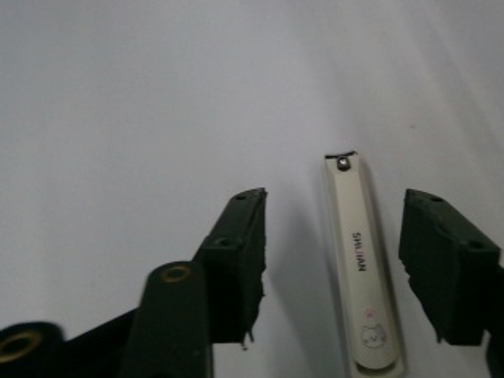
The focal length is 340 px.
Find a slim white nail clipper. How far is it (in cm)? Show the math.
Position in the image: (369, 318)
Edges: (338, 269), (382, 263)
Size in the image = √((382 − 338)² + (269 − 263)²) = 44 px
True size ≈ 1.3 cm
Depth = focal length × true size ÷ size in the image = 340 × 1.3 ÷ 44 = 10.0 cm
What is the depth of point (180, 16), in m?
0.153
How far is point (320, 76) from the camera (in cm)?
13.8
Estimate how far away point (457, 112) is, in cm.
12.8
